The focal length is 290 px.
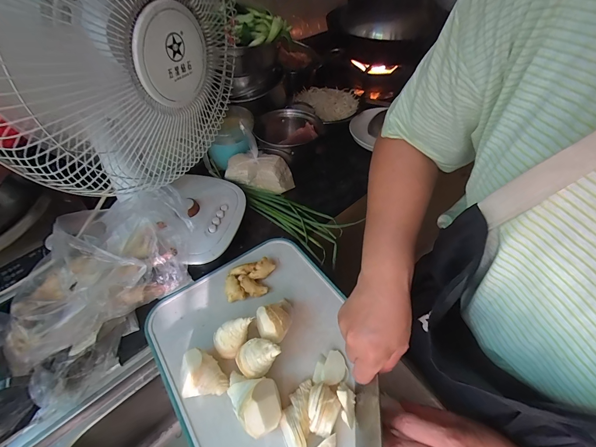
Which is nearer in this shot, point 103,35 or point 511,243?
point 511,243

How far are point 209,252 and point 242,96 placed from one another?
40.1 cm

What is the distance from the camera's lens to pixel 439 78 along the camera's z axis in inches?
10.39

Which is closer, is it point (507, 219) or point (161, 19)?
point (507, 219)

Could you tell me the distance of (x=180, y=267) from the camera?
0.459m

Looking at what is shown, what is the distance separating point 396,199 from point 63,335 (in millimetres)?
453

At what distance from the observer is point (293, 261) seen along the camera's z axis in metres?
0.510

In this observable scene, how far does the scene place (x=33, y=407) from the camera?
1.215ft

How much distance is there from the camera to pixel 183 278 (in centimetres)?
46.3

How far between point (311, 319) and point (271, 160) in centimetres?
32.7

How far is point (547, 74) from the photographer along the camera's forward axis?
6.89 inches

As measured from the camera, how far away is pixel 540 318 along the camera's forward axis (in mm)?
184

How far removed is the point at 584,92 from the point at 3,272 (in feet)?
2.183

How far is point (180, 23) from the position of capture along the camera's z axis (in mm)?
279

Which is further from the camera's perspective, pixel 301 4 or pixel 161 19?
pixel 301 4

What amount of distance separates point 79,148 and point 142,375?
31.5 centimetres

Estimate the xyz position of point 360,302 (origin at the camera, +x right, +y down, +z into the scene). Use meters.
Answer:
(0.069, 0.087, 0.321)

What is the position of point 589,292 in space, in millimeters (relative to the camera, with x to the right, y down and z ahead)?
(164, 39, 163)

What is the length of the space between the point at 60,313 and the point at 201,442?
0.247m

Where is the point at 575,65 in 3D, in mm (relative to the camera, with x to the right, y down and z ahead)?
(156, -88, 163)

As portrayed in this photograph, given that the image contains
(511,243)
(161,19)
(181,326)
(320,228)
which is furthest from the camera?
(320,228)

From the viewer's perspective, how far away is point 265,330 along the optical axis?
385mm

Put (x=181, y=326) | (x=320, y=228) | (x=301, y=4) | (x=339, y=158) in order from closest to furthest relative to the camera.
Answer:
(x=181, y=326) → (x=320, y=228) → (x=339, y=158) → (x=301, y=4)
